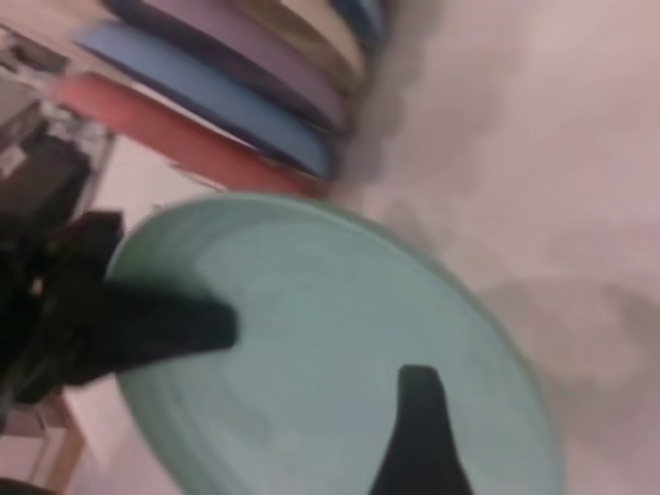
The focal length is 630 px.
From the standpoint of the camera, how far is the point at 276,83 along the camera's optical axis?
1.212 feet

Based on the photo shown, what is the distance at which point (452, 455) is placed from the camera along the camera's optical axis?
0.296ft

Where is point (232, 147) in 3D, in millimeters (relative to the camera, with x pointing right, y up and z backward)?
(-57, 65, -389)

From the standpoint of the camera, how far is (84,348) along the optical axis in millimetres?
279

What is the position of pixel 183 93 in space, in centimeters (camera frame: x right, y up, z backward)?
(-7.8, 8.8, -34.7)

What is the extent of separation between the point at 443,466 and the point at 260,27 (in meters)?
0.32

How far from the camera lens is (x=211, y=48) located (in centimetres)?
35.0

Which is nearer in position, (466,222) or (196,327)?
(196,327)

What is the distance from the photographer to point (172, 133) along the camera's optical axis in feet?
1.20

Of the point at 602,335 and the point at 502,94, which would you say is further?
the point at 502,94

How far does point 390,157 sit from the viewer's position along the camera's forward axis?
44.2 cm

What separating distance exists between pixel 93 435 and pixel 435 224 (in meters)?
0.49

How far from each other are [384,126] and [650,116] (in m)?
0.19

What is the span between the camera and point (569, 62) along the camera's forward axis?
1.150 ft

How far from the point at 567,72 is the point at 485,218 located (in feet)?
0.30

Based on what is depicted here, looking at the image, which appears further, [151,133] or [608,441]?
[151,133]

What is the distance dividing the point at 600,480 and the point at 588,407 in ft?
0.11

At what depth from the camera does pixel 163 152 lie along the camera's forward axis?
0.37 m

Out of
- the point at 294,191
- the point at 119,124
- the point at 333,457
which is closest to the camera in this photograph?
the point at 333,457

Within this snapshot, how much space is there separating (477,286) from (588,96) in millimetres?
118

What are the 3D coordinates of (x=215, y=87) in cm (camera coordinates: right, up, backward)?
(-6.1, 9.3, -35.3)

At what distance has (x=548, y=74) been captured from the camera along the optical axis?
359mm

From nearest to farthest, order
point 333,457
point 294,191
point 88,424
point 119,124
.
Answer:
point 333,457 → point 119,124 → point 294,191 → point 88,424
